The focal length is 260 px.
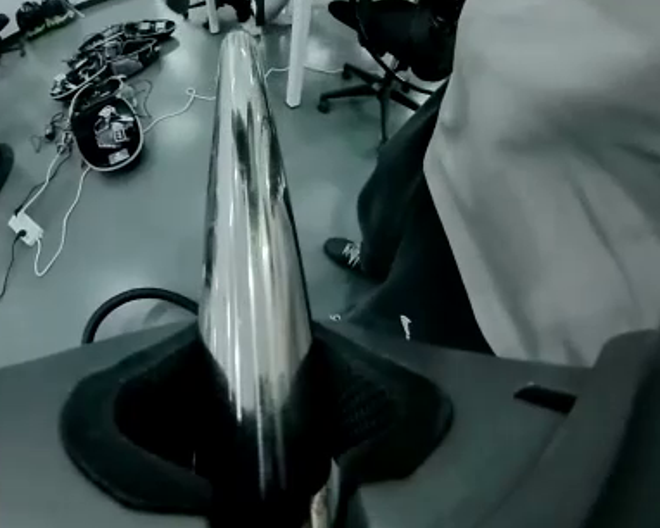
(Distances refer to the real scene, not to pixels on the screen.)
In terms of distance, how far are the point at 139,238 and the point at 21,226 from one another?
2.094 feet

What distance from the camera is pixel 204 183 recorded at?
97.5 centimetres

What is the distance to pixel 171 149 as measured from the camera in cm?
98.3

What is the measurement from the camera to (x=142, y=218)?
2.825 feet

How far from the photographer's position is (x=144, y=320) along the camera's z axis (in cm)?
77.5

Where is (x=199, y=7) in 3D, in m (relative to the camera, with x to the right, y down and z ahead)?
(-1.084, -2.389, 1.476)

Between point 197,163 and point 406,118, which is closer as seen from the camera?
point 197,163

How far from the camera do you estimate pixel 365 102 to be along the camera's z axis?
4.423 ft

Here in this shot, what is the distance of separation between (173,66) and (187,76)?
0.196 m

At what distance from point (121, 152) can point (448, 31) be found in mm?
1470

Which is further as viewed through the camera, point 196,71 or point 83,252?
point 196,71

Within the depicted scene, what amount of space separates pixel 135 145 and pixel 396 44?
1.196 meters

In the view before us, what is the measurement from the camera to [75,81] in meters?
0.833

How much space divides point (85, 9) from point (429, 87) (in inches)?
155.78

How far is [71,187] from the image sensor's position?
79.3 cm

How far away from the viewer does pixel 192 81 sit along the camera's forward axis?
1.144 meters

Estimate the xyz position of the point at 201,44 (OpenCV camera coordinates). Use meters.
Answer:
(-0.851, -1.577, 1.285)

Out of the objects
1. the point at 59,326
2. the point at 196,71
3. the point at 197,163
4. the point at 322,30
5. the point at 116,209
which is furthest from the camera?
the point at 322,30

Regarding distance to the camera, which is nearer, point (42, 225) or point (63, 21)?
point (42, 225)

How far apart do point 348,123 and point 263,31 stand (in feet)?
3.944

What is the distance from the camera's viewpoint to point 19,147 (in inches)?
28.61

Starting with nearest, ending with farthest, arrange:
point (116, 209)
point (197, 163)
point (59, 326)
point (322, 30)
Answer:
point (59, 326) < point (116, 209) < point (197, 163) < point (322, 30)

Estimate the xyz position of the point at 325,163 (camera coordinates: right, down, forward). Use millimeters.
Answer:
(-5, -452, 1143)
